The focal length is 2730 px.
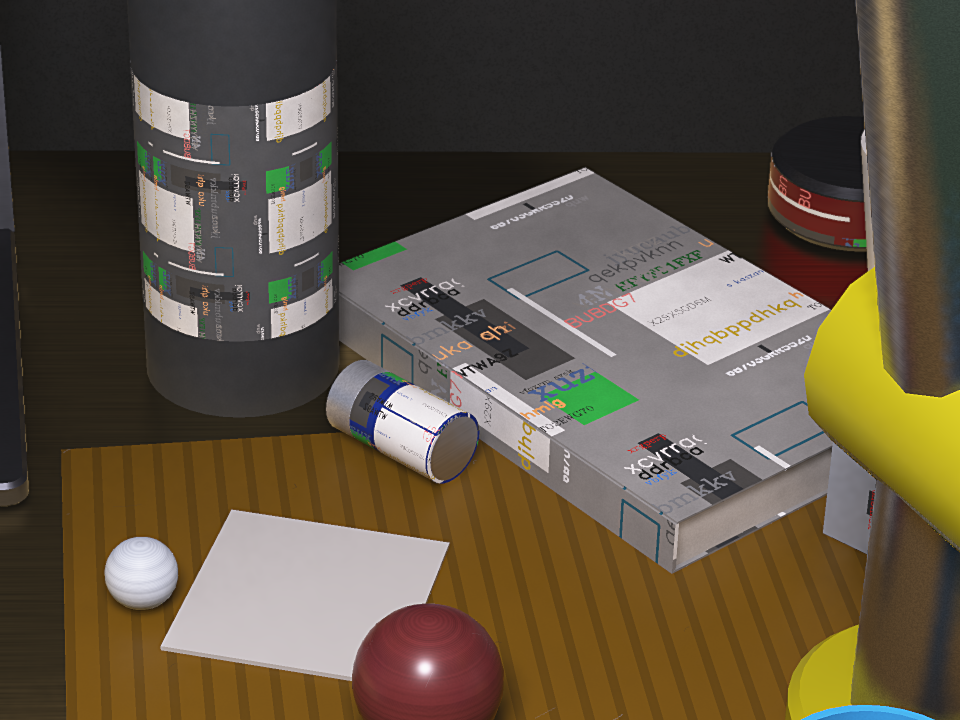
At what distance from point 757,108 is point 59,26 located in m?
0.406

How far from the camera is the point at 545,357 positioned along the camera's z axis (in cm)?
121.1

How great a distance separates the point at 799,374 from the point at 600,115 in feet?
1.385

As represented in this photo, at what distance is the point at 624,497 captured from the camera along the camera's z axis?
1130mm

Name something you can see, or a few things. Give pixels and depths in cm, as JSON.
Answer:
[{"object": "tile", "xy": [299, 592], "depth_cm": 110.3}, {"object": "book", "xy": [607, 359], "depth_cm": 121.0}]

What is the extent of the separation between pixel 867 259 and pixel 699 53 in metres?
0.303

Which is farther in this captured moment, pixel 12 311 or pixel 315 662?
pixel 12 311

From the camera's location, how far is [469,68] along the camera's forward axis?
1.573 metres

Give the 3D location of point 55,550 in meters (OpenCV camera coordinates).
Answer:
(-0.175, 0.079, 1.127)

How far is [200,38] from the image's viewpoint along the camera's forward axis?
111.3cm

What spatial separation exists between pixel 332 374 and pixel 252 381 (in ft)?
0.153

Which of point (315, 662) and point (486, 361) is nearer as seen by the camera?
point (315, 662)

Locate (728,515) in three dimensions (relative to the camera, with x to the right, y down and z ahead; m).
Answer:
(0.103, 0.065, 1.133)

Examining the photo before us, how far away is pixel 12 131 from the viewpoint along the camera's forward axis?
158.5 centimetres

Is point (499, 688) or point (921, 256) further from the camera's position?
point (499, 688)

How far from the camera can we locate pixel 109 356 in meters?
1.252

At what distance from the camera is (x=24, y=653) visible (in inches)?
42.12

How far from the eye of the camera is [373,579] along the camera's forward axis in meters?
1.111
